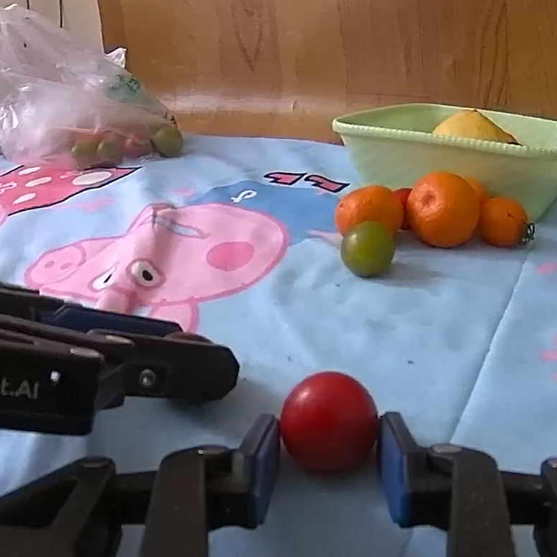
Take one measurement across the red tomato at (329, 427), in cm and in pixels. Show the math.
Actual span ≈ 2.8 cm
Opposite edges: (329, 371), (329, 474)
Span in pixels = 474 − 371 = 103 px
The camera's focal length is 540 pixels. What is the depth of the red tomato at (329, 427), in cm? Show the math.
Distance from the camera = focal length × actual span ÷ span in pixels = 540 × 2.8 ÷ 103 = 14.7 cm
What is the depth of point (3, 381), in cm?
10.0
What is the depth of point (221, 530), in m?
0.138
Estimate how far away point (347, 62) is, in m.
0.536
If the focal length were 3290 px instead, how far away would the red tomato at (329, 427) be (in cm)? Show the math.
Distance from the camera = focal length × actual span ÷ span in pixels = 3290 × 2.8 ÷ 103 = 89.4 cm
